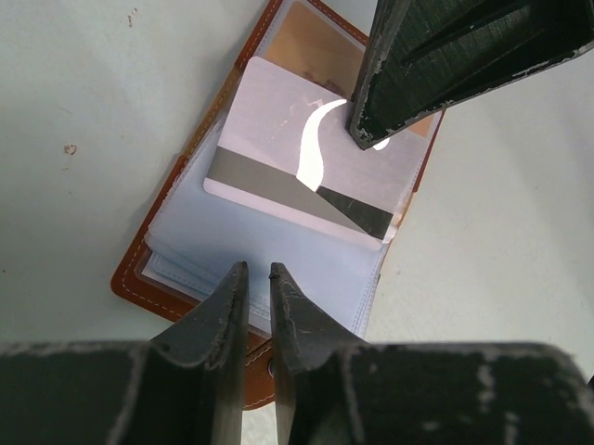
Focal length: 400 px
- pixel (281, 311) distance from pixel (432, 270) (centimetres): 13
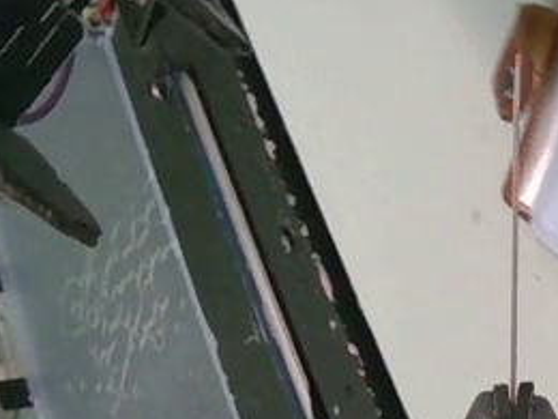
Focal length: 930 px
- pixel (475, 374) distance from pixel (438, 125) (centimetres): 9
